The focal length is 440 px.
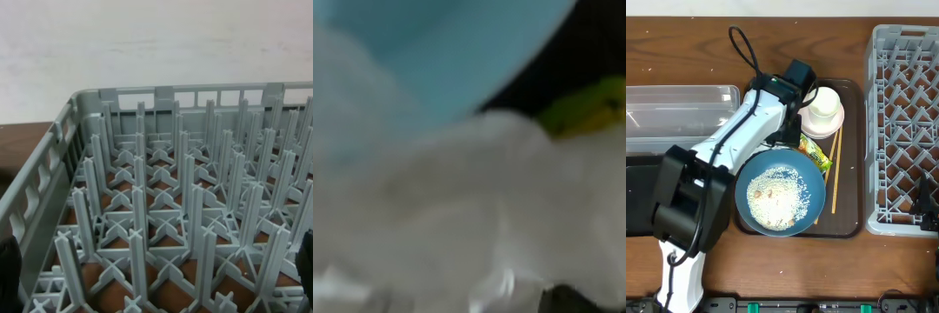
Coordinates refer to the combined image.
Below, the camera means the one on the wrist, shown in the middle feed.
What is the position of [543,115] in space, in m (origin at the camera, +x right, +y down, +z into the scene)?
(0.020, -0.011, 0.126)

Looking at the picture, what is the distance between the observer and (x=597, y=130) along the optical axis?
0.376 feet

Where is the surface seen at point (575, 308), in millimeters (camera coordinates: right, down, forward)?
(19, 28, 84)

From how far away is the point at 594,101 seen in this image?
0.381 feet

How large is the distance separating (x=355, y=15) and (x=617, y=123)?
2.97 inches

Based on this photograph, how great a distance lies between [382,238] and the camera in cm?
10.1

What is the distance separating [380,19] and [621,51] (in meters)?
0.067

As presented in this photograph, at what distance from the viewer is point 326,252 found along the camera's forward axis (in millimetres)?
99

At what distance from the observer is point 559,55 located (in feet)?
0.412

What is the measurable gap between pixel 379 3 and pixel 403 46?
1.4 cm

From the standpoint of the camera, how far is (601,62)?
126 mm

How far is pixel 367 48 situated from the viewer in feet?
0.397

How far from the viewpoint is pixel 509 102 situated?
0.129 metres

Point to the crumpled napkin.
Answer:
(376, 222)
